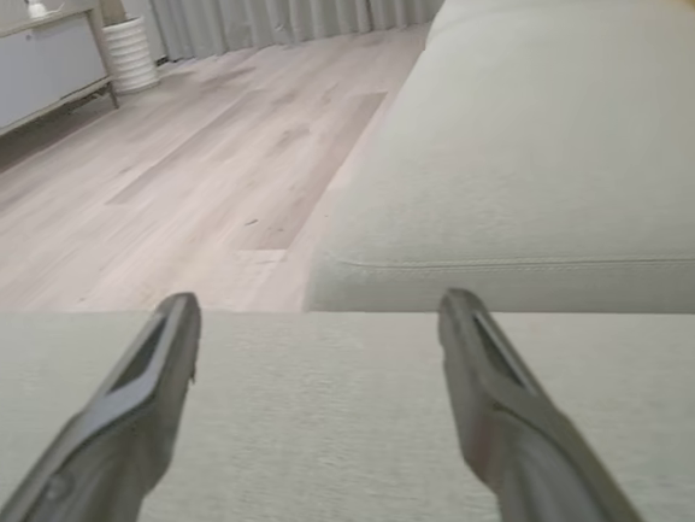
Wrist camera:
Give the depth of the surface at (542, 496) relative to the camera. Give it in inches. I'd estimate 2.8 inches.
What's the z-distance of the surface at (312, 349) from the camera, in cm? Its depth is about 38.8 centimeters.
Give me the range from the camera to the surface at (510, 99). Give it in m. Close to 0.779 meters.
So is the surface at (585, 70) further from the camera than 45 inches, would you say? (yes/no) No.
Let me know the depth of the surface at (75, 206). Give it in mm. Somewhere near 1838 millimeters.
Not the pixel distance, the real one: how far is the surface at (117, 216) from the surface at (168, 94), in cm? ~157.8 centimeters
